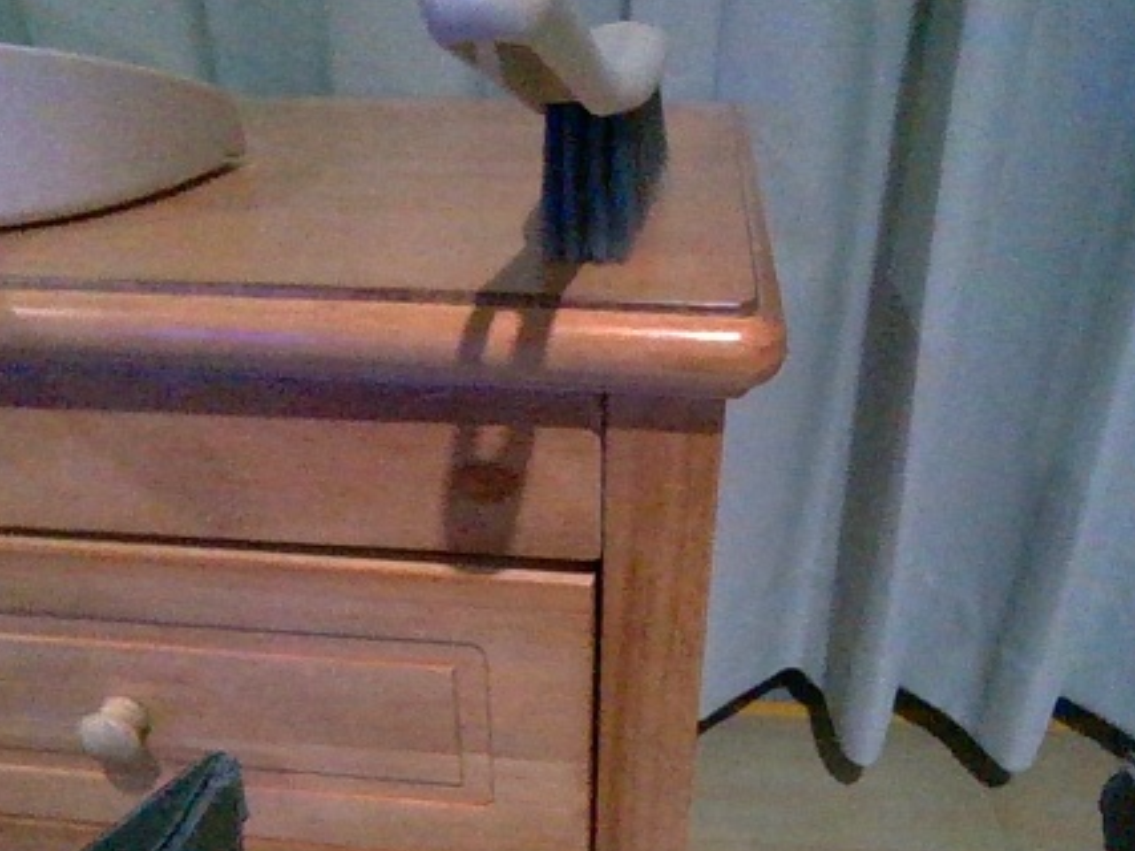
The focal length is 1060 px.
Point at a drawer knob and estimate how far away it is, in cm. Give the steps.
Pixel: (110, 732)
Endpoints: (78, 729), (147, 729)
Size in the image = 147 - 78 = 69 px
Actual size ≈ 2.7 cm
Depth = focal length · actual size / size in the image = 1060 · 2.7 / 69 = 41.5 cm
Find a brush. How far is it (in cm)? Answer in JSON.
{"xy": [594, 158], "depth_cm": 34.1}
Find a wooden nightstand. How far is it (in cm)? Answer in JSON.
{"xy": [256, 464], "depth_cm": 35.9}
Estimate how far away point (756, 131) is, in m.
0.68
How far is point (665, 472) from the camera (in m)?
0.34
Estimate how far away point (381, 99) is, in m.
0.67
